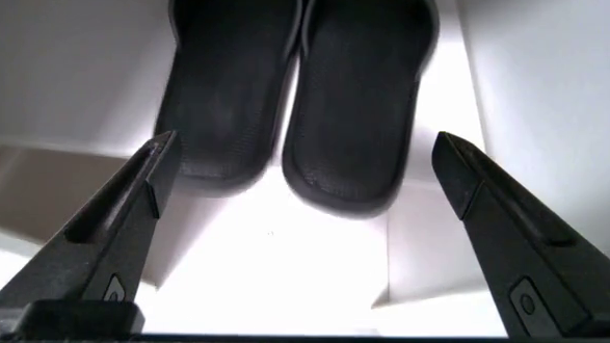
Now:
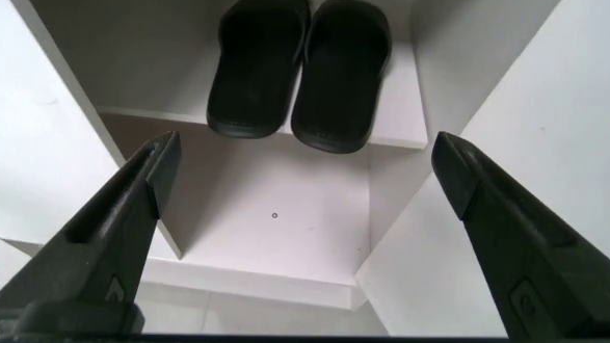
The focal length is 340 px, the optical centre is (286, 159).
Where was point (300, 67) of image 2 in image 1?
[297, 61]
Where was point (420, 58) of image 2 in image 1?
[479, 45]
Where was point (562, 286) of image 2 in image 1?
on the gripper
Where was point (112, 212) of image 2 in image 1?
on the gripper
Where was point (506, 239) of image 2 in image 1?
on the gripper
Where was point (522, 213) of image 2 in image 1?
on the gripper
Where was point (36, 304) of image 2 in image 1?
on the gripper
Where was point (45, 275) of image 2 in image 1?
on the gripper
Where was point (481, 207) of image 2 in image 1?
on the gripper
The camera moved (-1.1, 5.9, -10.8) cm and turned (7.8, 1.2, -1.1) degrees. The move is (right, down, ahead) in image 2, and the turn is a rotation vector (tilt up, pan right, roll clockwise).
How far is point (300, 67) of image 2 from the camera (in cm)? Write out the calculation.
Match in image 1: (297, 61)
Lens distortion: small
Without the rotation = (297, 61) rotated by (-7.8, -1.2, 1.1) degrees = (291, 110)
Shift in y = 110 − 67 = 43 px
Pixels from centre = 110 − 159 = -49 px
Depth = (focal length × move down − pixels from centre × move ahead) ÷ shift = (340 × 5.9 − (-49) × (-10.8)) ÷ 43 = (2006 − 529.2) ÷ 43 = 1476.8 ÷ 43 = 34.3 cm
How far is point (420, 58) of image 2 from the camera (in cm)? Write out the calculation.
Match in image 1: (479, 45)
Lens distortion: small
Without the rotation = (479, 45) rotated by (-7.8, -1.2, 1.1) degrees = (465, 99)
Shift in x = 465 − 420 = 45 px
Pixels from centre = 465 − 286 = 179 px
Depth = (focal length × move right − pixels from centre × move ahead) ÷ shift = (340 × (-1.1) − 179 × (-10.8)) ÷ 45 = (-374 − (-1933.2)) ÷ 45 = 1559.2 ÷ 45 = 34.6 cm
